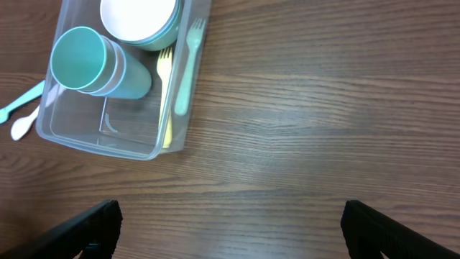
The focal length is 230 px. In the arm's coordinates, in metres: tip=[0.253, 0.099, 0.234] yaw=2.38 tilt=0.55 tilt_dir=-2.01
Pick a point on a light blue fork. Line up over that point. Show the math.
Light blue fork: pixel (195, 34)
Where the gripper would land: (262, 168)
Gap right in the picture: about -0.085 m
Gap up in the picture: about 0.182 m
Picture right, in the arm's axes = (cos(yaw), sin(yaw)) = (cos(2.38), sin(2.38)) = (-0.724, 0.690)
Picture up, in the arm's axes = (-sin(yaw), cos(yaw)) = (-0.690, -0.724)
Move = gap right * picture right + gap up * picture up = -0.085 * (-0.724, 0.690) + 0.182 * (-0.690, -0.724) = (-0.064, -0.190) m
New position = tip + move = (0.253, 0.099) + (-0.064, -0.190) = (0.189, -0.091) m
Distance to move = sqrt((-0.064)^2 + (-0.190)^2) = 0.200 m
Lined up before moving (within 0.02 m)? 0.200 >= 0.02, so no
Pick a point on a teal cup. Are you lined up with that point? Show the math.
Teal cup: pixel (83, 57)
Where the gripper would land: (262, 168)
Gap right in the picture: about -0.228 m
Gap up in the picture: about 0.148 m
Picture right, in the arm's axes = (cos(yaw), sin(yaw)) = (cos(2.38), sin(2.38)) = (-0.724, 0.690)
Picture up, in the arm's axes = (-sin(yaw), cos(yaw)) = (-0.690, -0.724)
Move = gap right * picture right + gap up * picture up = -0.228 * (-0.724, 0.690) + 0.148 * (-0.690, -0.724) = (0.063, -0.264) m
New position = tip + move = (0.253, 0.099) + (0.063, -0.264) = (0.316, -0.165) m
Distance to move = sqrt(0.063^2 + (-0.264)^2) = 0.271 m
Lined up (within 0.02 m)? 0.271 >= 0.02, so no
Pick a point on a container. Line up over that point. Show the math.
Container: pixel (104, 126)
Where the gripper would land: (262, 168)
Gap right in the picture: about -0.266 m
Gap up in the picture: about 0.066 m
Picture right, in the arm's axes = (cos(yaw), sin(yaw)) = (cos(2.38), sin(2.38)) = (-0.724, 0.690)
Picture up, in the arm's axes = (-sin(yaw), cos(yaw)) = (-0.690, -0.724)
Move = gap right * picture right + gap up * picture up = -0.266 * (-0.724, 0.690) + 0.066 * (-0.690, -0.724) = (0.147, -0.231) m
New position = tip + move = (0.253, 0.099) + (0.147, -0.231) = (0.400, -0.132) m
Distance to move = sqrt(0.147^2 + (-0.231)^2) = 0.274 m
Lined up before moving (within 0.02 m)? 0.274 >= 0.02, so no
